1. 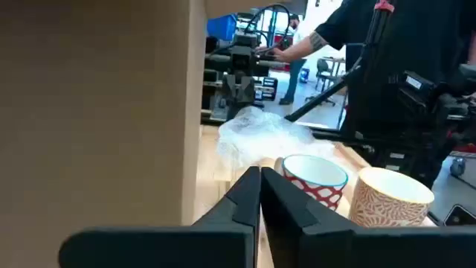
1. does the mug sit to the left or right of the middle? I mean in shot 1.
Right.
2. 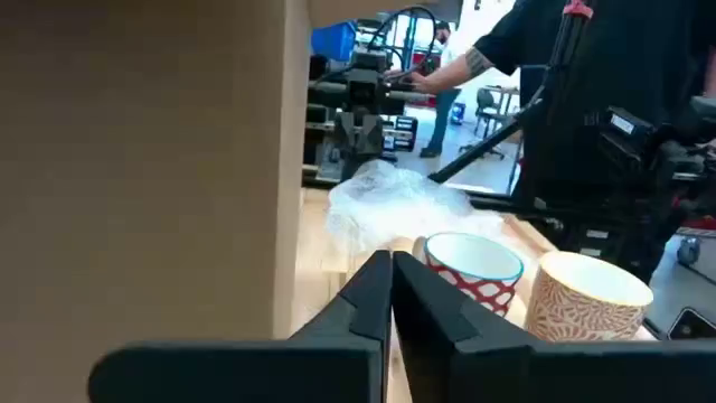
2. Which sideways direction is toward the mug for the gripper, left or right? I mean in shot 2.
Right.
